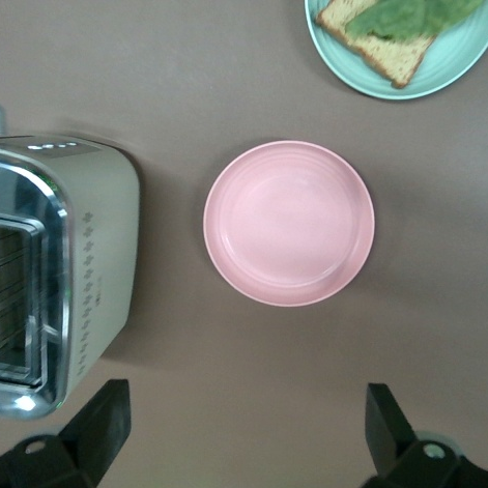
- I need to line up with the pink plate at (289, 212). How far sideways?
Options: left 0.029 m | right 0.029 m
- right 0.029 m
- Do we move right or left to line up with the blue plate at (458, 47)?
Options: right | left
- right
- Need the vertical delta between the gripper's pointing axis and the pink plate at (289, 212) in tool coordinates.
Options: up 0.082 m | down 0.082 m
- up 0.082 m
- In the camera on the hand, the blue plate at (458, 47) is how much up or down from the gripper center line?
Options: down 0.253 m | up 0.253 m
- up 0.253 m
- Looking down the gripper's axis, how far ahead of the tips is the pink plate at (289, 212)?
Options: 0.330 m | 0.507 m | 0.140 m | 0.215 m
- 0.330 m
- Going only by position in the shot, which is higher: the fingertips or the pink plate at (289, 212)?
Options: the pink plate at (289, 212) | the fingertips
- the pink plate at (289, 212)
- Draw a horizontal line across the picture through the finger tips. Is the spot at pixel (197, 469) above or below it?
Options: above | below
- below
